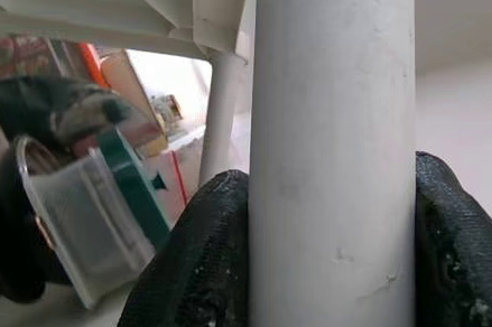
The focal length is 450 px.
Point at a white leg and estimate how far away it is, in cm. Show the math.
Pixel: (333, 104)
Opposite edges: (252, 137), (414, 137)
Span in pixels = 414 − 252 = 162 px
Actual span ≈ 2.7 cm
Distance = focal length × actual span / span in pixels = 450 × 2.7 / 162 = 7.5 cm
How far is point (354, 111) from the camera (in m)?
0.070
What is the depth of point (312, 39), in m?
0.072
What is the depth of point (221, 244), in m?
0.070
